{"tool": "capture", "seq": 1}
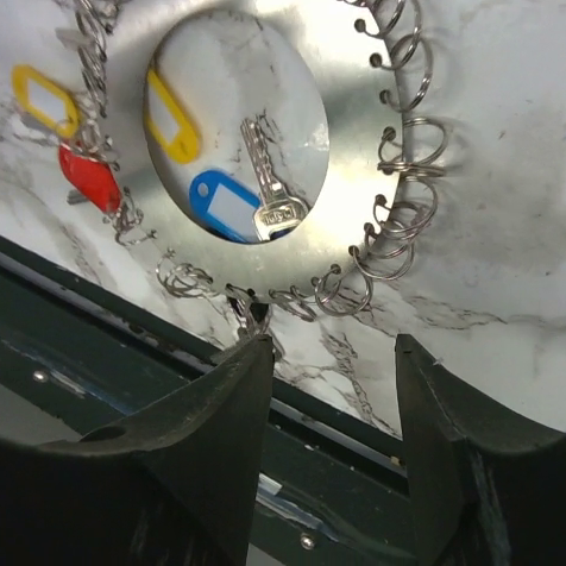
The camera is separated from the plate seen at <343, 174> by 7 in.
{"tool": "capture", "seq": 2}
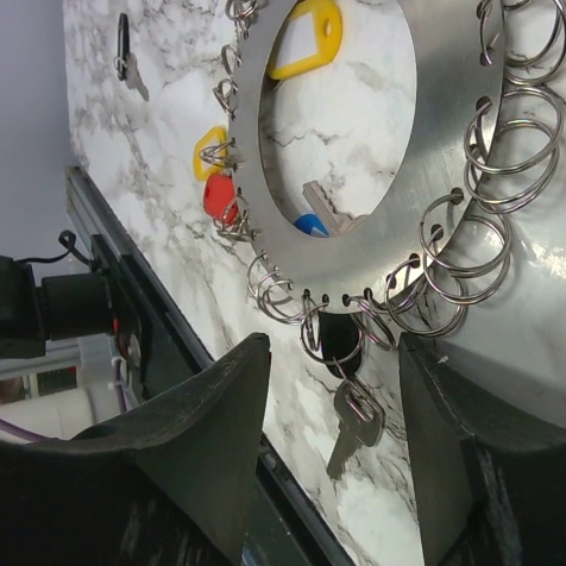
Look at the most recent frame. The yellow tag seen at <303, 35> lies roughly 5 in from the fingertips.
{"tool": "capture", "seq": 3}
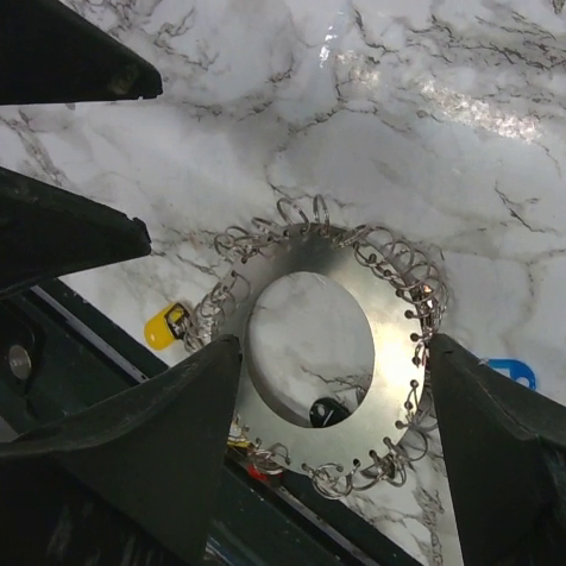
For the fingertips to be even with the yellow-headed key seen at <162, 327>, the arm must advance 4 in.
